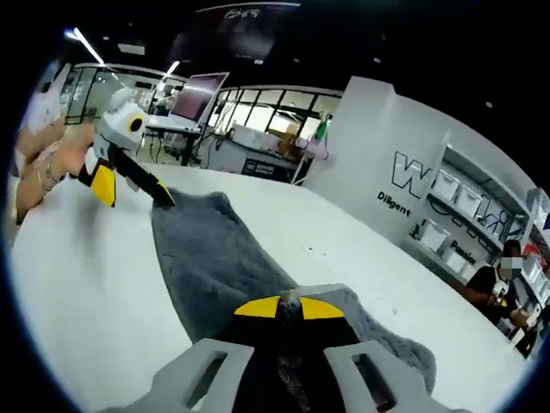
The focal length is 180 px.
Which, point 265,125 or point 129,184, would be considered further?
point 265,125

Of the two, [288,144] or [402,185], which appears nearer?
[402,185]

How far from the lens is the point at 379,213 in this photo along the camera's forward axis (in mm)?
2304

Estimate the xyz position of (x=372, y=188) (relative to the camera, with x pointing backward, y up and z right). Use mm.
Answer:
(-2334, 375, 1228)

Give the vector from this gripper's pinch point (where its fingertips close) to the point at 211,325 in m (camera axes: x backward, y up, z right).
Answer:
(-0.013, -0.049, -0.081)

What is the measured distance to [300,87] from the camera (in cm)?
356.8

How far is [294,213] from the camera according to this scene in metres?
0.576

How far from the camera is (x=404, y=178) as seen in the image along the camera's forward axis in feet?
6.787

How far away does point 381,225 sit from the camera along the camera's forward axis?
2.293m

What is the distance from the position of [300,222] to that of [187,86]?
2.725ft

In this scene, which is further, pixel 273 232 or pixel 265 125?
pixel 265 125

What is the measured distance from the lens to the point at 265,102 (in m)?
4.360

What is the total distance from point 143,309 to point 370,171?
267.2 centimetres

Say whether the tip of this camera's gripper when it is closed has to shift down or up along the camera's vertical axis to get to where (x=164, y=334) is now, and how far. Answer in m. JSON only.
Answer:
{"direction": "down", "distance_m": 0.054}

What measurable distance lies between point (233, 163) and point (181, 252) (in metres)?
2.208

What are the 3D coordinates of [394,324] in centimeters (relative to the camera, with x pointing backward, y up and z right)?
(-24.3, -19.9, 20.0)

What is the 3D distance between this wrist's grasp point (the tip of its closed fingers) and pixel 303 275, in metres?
0.177

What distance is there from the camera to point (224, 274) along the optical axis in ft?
0.681

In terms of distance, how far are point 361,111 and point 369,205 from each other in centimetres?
141.7

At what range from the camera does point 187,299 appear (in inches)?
6.01

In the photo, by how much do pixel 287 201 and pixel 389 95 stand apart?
2.655 m

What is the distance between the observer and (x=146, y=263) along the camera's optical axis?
17.2 centimetres

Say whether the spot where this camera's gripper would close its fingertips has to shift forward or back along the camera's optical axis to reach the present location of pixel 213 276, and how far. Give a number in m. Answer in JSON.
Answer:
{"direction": "forward", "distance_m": 0.068}

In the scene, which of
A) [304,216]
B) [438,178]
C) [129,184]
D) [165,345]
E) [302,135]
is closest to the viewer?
[165,345]

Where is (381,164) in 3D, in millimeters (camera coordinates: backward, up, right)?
(-2222, 710, 1355)

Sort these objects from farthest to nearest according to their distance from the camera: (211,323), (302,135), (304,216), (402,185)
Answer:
(302,135) > (402,185) > (304,216) > (211,323)

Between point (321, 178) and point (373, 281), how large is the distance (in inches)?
95.80
